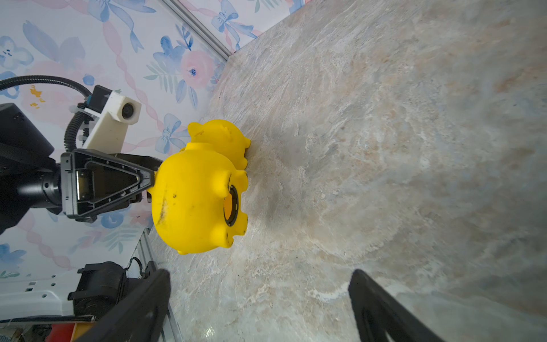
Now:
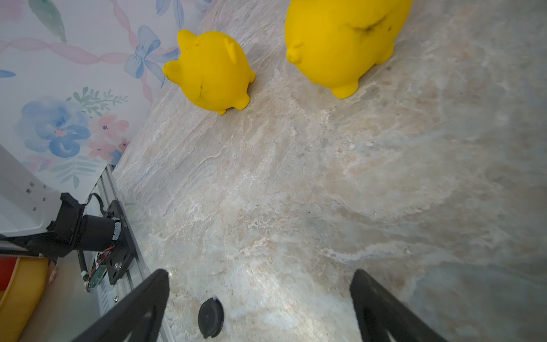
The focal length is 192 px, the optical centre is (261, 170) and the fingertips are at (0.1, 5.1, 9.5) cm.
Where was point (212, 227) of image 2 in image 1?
[225, 278]
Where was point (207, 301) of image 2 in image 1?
out of view
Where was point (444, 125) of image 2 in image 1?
[386, 172]
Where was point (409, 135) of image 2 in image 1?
[362, 182]
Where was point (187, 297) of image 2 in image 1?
out of view
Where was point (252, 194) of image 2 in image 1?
[254, 245]
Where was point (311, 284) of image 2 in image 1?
[303, 325]
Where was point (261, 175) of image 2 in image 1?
[259, 227]
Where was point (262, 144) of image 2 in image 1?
[259, 199]
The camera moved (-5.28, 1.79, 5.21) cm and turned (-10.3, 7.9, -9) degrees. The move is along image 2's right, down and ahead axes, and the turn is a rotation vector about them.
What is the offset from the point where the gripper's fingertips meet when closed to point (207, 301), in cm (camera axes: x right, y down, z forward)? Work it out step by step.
Match in image 1: out of view, so can't triangulate
Depth by eye ≈ 22.5 cm
Right of the camera ≈ -6.3 cm
Down from the camera ≈ 14.3 cm
Offset = (right, down, depth) − fingertips = (-6.3, 14.3, 22.5) − (0.1, 5.1, 9.5) = (-6.4, 9.2, 13.0) cm
Would closing now pinch that exact spot? no
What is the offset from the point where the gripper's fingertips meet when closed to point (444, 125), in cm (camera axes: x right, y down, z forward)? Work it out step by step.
Match in image 1: (386, 172)
Lens distortion: small
With the camera's turn undone = (386, 172) rotated by (10.3, -7.9, 9) degrees = (353, 155)
Shift in x = 353 − 444 = -91 px
Pixels from centre = 353 − 261 = 92 px
Depth = (focal length × move right − pixels from centre × move ahead) / shift = (192 × (-5.28) − 92 × 5.21) / (-91) = (-1013.76 − 479.32) / (-91) = -1493.08 / (-91) = 16.4 cm
Right of the camera ≈ 15.7 cm
Down from the camera ≈ -3.6 cm
Offset = (right, down, depth) − fingertips = (15.7, -3.6, 16.4) − (0.1, 5.1, 9.5) = (15.6, -8.7, 6.9) cm
Would closing now pinch that exact spot? no
